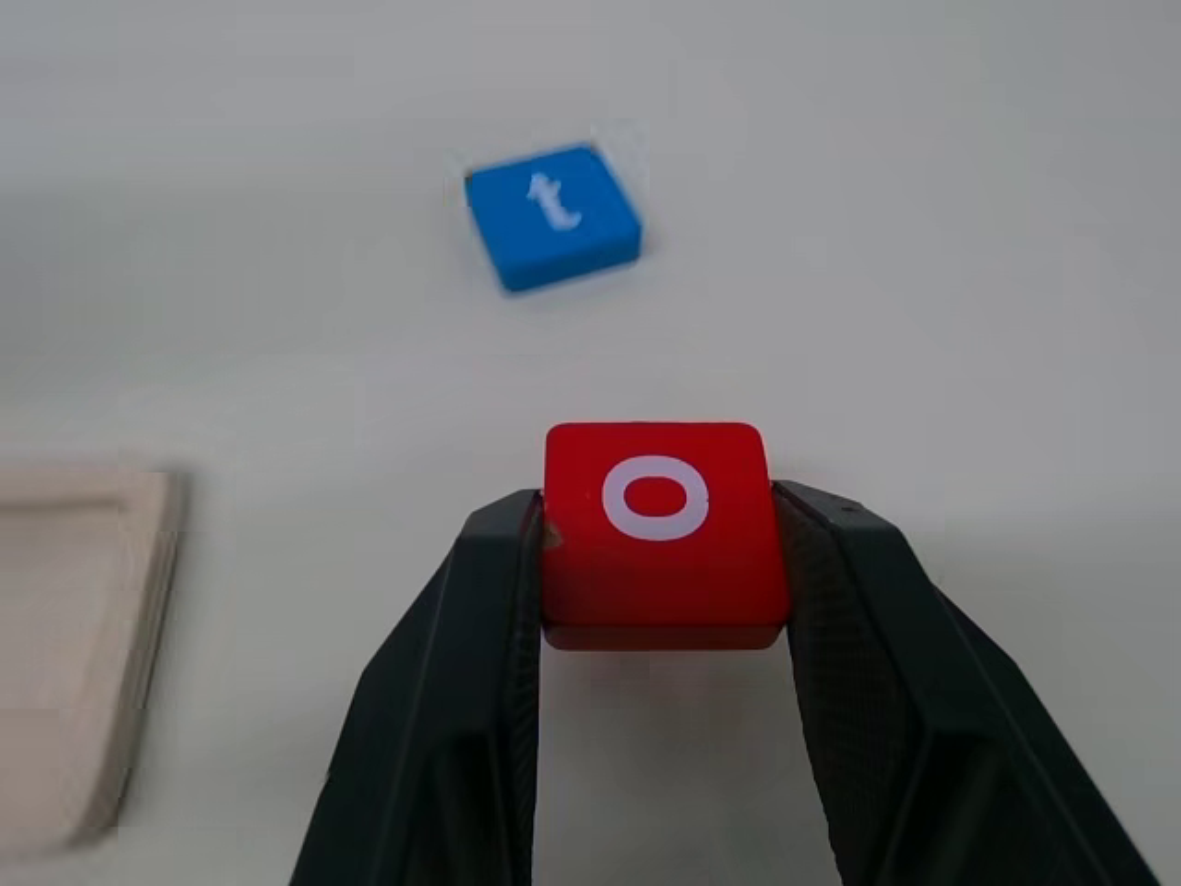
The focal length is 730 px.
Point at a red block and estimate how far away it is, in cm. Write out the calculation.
Location: (661, 558)
Edge pixels: (547, 536), (777, 536)
Apparent size = 777 - 547 = 230 px
Actual size ≈ 2.9 cm
Distance from the camera = focal length × actual size / apparent size = 730 × 2.9 / 230 = 9.2 cm
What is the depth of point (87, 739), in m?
0.105
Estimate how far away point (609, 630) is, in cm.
8.8
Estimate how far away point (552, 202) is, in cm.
15.9
